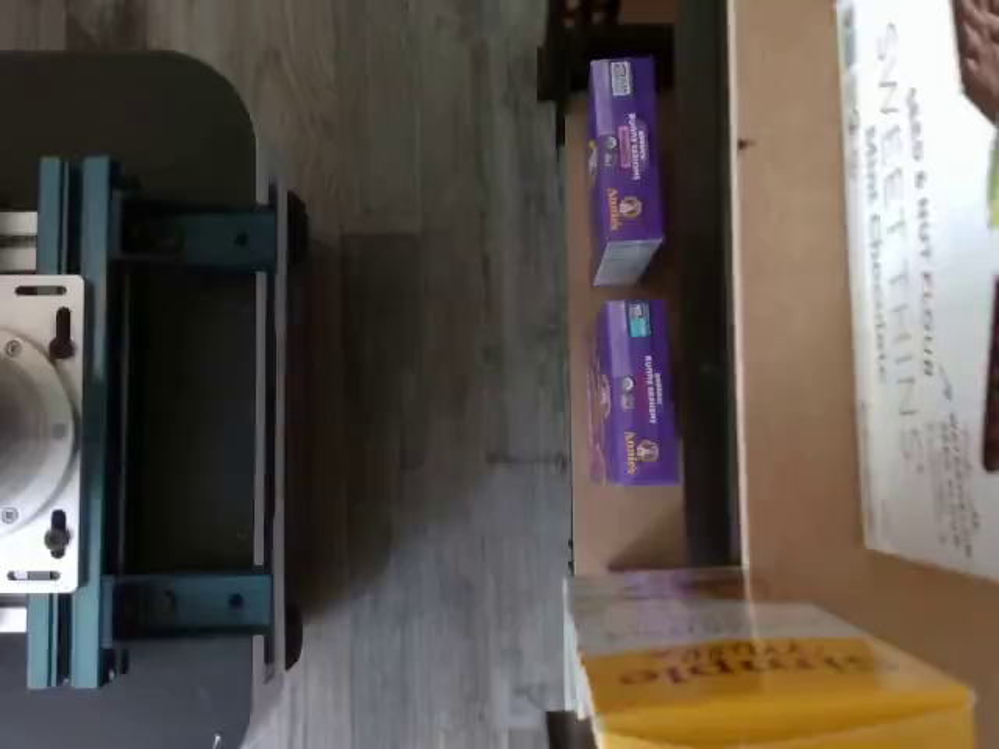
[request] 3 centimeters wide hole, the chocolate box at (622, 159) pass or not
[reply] no
